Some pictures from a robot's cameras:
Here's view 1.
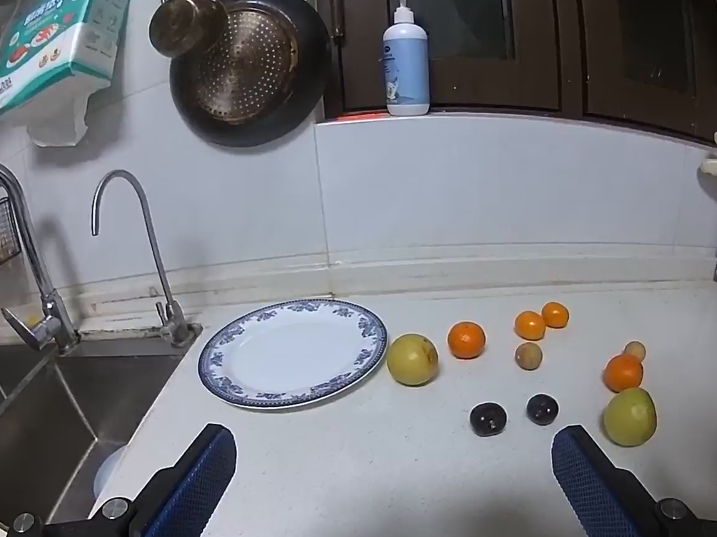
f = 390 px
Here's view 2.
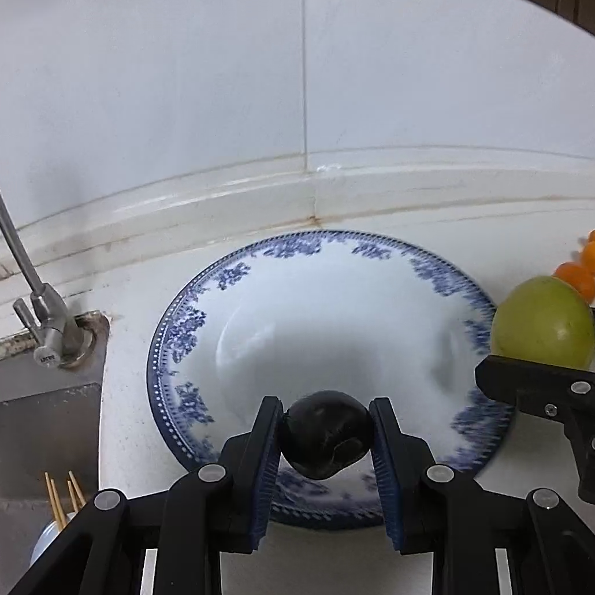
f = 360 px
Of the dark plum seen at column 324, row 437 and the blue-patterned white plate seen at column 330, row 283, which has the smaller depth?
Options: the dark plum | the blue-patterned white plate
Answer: the dark plum
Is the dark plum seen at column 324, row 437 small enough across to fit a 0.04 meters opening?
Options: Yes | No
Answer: Yes
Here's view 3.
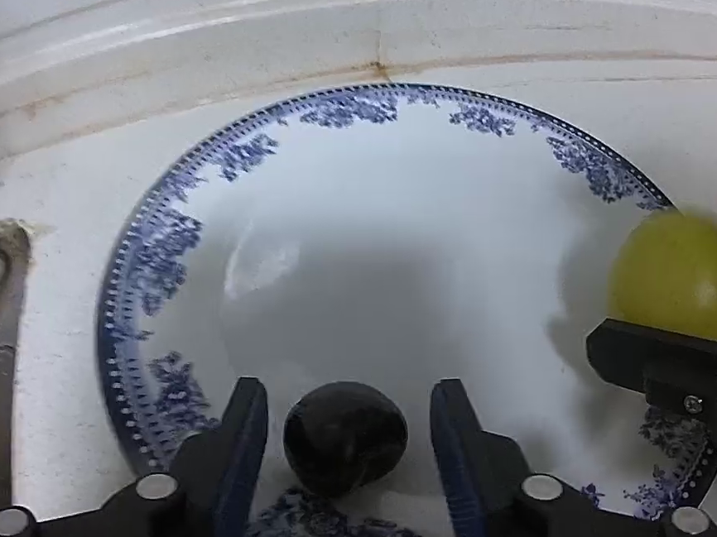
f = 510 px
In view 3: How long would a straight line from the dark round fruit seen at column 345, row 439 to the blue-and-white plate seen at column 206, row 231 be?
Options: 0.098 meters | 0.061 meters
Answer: 0.098 meters
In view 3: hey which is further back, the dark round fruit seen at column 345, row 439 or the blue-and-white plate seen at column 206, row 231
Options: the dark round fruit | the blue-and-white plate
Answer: the blue-and-white plate
